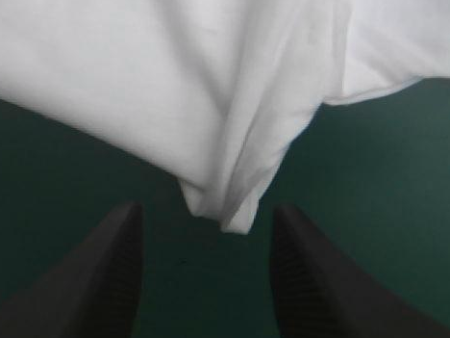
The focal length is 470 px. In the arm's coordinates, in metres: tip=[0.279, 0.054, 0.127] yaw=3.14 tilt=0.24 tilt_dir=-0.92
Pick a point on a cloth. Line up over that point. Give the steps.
Cloth: at (186, 33)
Spot straight below the gripper: (222, 185)
Gap right in the image ≈ -0.014 m
Gap up in the image ≈ 0.051 m
Image right, in the arm's axes = (cos(yaw), sin(yaw)) = (cos(3.14), sin(3.14)) = (-1.000, 0.002)
Image up, in the arm's axes = (-sin(yaw), cos(yaw)) = (-0.002, -1.000)
Move = gap right × image right + gap up × image up = -0.014 × (-1.000, 0.002) + 0.051 × (-0.002, -1.000) = (0.014, -0.051) m
New position = tip + move = (0.279, 0.054) + (0.014, -0.051) = (0.293, 0.003) m
Distance to move = √(0.014² + (-0.051)²) = 0.053 m
Lined up before the move (within 0.02 m)? 0.053 ≥ 0.02, so no
